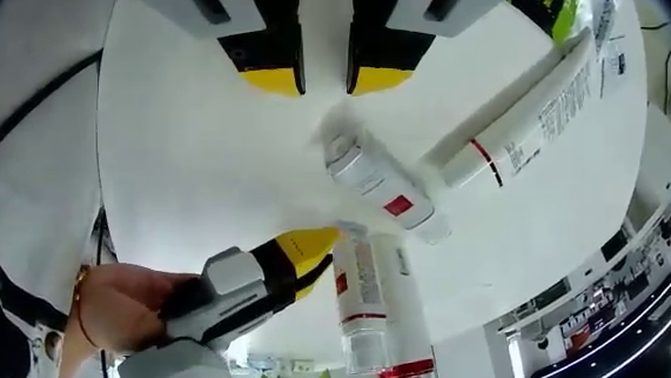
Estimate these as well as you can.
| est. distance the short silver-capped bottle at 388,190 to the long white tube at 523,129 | 0.10 m. |
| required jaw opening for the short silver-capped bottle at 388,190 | 0.03 m. |
